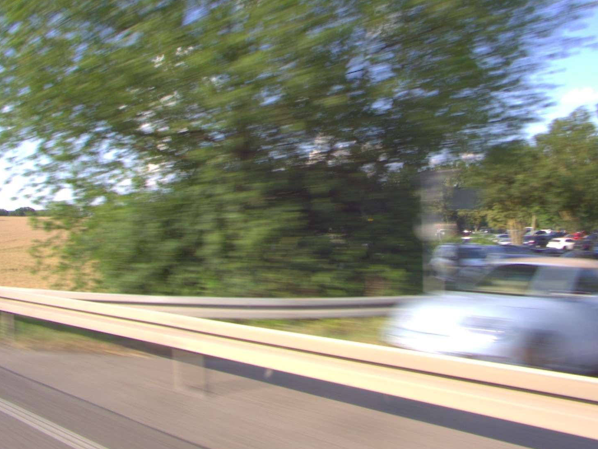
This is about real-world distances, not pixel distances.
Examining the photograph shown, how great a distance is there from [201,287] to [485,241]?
3209 cm

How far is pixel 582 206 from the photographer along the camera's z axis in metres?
27.1

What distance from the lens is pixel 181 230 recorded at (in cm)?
863

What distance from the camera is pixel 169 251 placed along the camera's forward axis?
846 centimetres

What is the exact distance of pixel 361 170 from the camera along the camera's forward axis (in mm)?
9601

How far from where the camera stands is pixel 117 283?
8.47 metres

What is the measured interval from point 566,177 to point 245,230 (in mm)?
24092

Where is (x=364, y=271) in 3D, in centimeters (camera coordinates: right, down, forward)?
(144, 99, 873)

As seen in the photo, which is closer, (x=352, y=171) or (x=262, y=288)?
(x=262, y=288)

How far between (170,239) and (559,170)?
29.1 m

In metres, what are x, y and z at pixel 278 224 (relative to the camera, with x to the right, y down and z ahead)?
(-0.39, 0.01, 7.77)

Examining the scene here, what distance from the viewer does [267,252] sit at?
7967 millimetres

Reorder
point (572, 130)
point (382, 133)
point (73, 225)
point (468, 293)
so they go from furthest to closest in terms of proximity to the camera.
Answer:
1. point (572, 130)
2. point (73, 225)
3. point (382, 133)
4. point (468, 293)

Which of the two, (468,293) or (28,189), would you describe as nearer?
(468,293)

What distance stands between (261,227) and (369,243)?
250 cm

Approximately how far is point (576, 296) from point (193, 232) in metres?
6.56

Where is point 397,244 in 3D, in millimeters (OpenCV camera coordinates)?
(2222, 428, 8950)

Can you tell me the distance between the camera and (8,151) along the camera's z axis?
40.3 ft

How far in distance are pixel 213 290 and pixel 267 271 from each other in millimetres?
1195

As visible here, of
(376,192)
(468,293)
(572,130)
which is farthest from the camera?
(572,130)

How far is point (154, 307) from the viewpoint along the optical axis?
21.0 ft

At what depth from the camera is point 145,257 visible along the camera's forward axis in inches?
340

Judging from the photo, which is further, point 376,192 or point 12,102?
point 376,192
